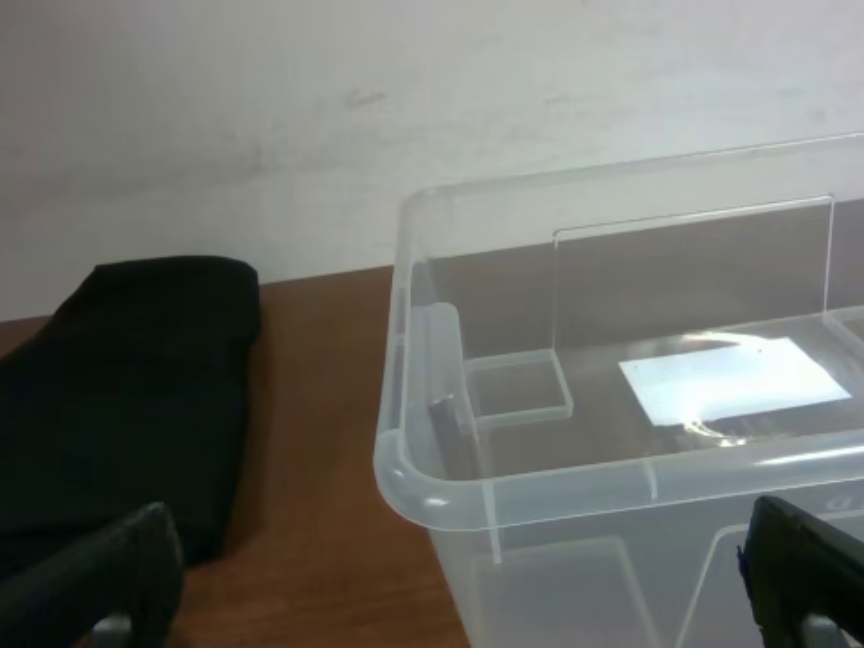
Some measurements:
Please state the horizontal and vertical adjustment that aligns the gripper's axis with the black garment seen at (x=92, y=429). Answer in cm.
22.7 centimeters left / 13.8 centimeters down
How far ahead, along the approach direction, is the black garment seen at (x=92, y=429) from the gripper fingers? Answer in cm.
approx. 21.6 centimeters
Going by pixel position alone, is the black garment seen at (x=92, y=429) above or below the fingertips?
above
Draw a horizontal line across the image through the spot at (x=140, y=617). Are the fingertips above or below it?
above
